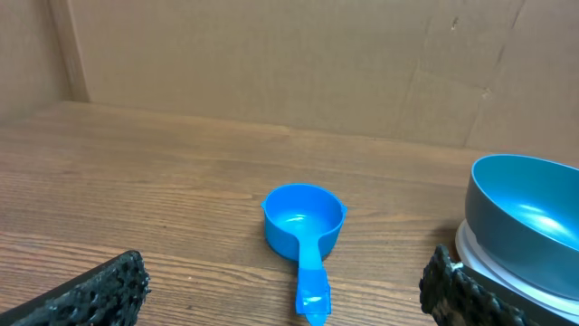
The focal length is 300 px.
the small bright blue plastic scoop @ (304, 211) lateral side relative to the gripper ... right
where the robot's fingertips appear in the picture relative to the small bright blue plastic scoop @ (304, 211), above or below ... below
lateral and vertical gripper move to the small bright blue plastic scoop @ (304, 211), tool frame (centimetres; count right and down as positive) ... 1.7, 14.0
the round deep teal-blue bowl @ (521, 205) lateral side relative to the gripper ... right
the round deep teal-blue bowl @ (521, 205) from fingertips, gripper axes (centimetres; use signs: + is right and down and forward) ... 27.5, 12.4, 21.9
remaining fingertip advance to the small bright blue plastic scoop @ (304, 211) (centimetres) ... 22.9
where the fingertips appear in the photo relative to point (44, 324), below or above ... above
